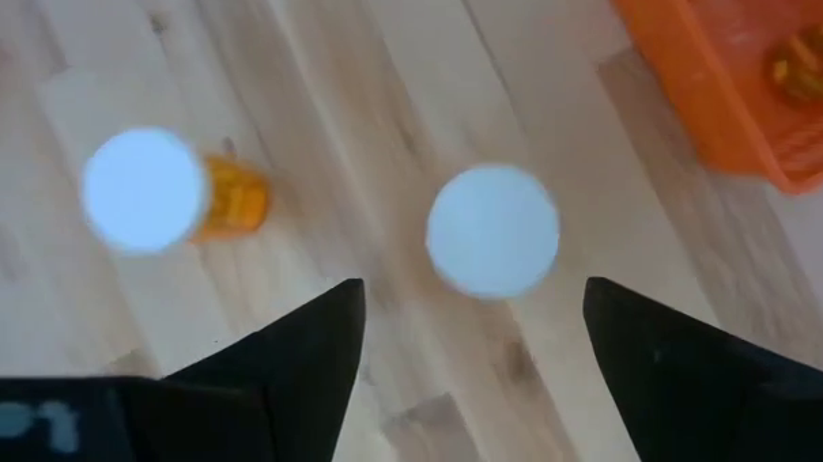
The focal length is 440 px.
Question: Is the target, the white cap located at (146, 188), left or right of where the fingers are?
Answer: Left, I think.

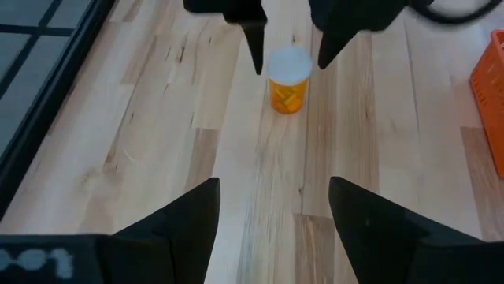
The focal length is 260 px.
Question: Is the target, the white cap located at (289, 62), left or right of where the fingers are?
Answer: Right, I think.

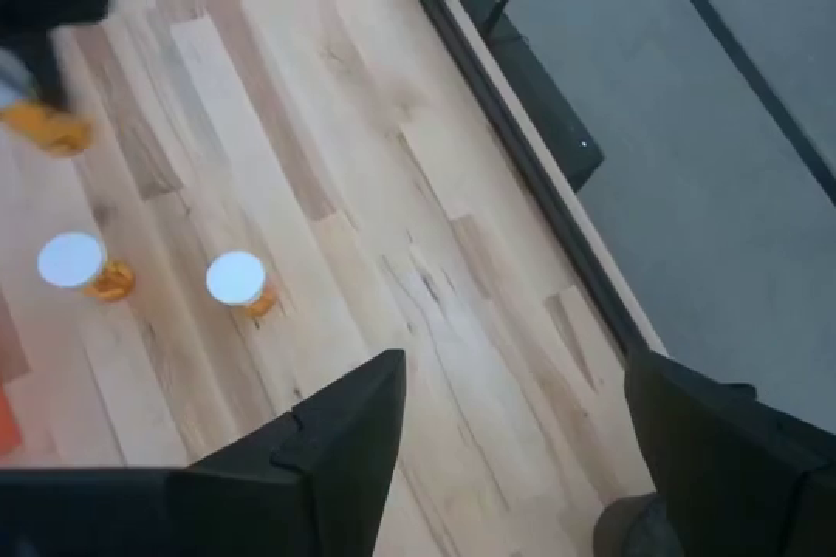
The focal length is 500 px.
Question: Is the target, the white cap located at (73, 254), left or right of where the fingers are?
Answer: Left, I think.

